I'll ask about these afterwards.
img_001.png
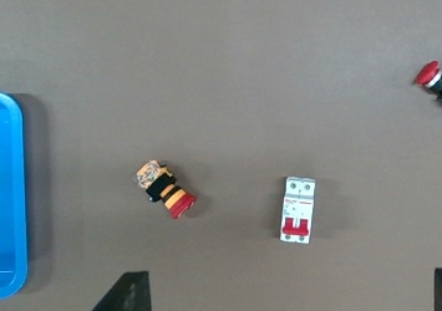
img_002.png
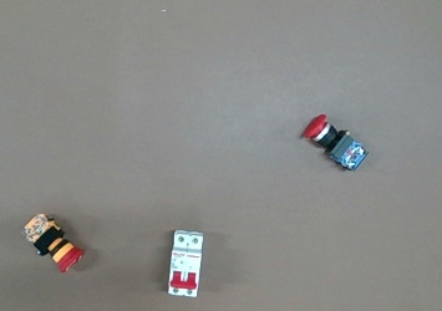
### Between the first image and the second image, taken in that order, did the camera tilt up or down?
up

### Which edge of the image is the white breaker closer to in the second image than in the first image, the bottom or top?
bottom

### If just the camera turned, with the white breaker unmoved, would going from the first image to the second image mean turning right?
yes

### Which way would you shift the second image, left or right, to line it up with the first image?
right

